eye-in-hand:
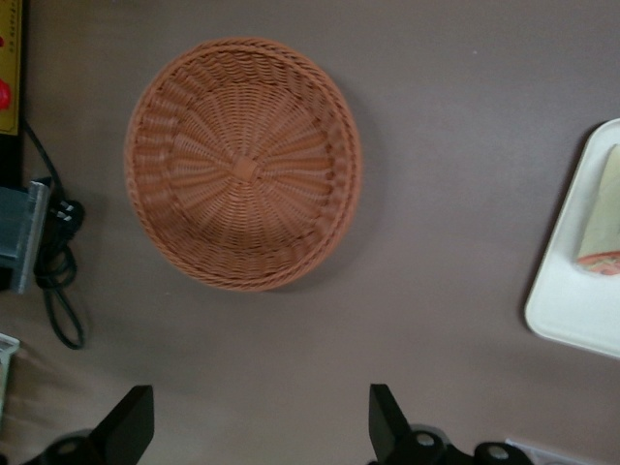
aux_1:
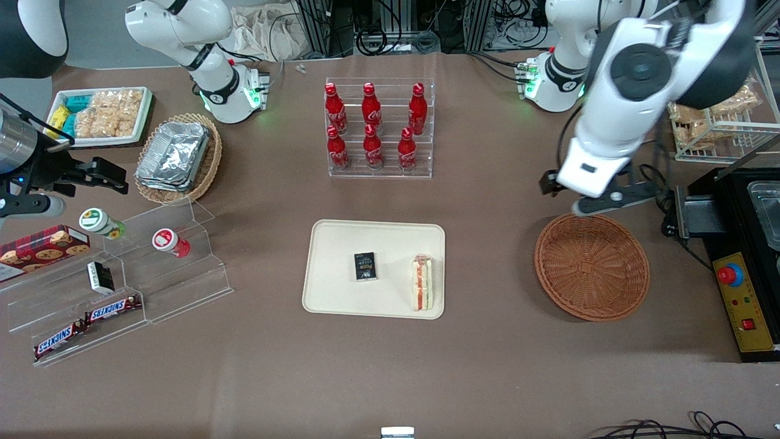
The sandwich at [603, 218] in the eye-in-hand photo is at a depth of 43.1 cm.
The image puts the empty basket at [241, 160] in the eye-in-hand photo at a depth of 48.7 cm.
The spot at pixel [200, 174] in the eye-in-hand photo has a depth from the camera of 49.7 cm.
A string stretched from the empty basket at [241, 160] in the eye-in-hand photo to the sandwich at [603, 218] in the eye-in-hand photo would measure 43.8 cm.
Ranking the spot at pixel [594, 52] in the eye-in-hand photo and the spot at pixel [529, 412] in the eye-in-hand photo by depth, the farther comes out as the spot at pixel [529, 412] in the eye-in-hand photo.
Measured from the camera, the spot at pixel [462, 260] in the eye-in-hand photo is 46.7 cm away.
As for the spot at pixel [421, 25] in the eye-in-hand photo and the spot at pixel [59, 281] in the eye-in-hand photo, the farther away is the spot at pixel [59, 281] in the eye-in-hand photo.
